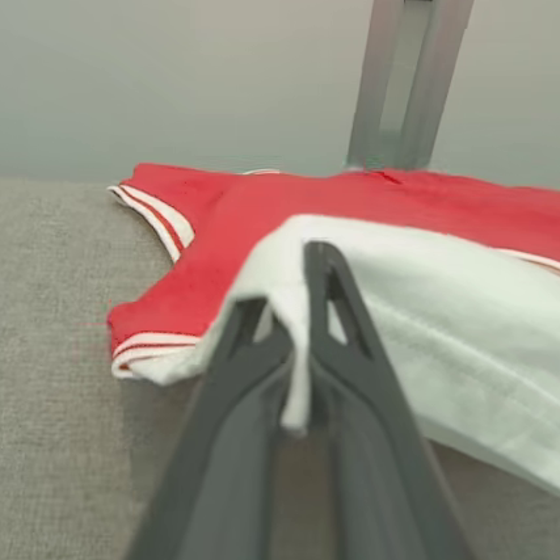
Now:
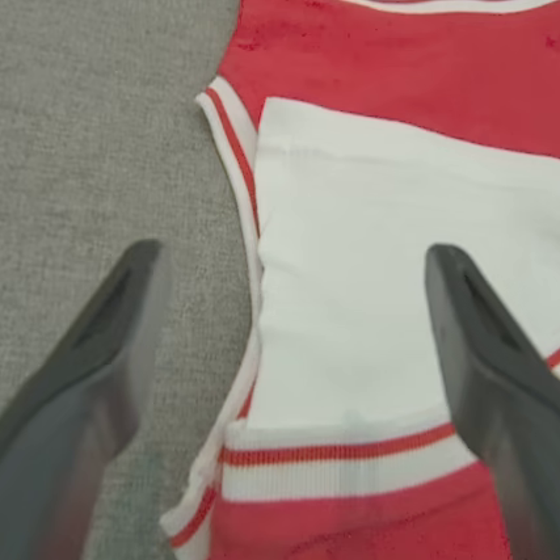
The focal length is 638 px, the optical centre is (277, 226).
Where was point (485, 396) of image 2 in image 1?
on the gripper
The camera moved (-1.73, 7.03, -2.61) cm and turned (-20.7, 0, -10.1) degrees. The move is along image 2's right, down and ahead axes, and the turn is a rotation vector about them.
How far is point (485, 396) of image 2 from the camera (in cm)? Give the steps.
In image 1: it moves with the camera, so can't triangulate
Estimated depth ≈ 7.9 cm
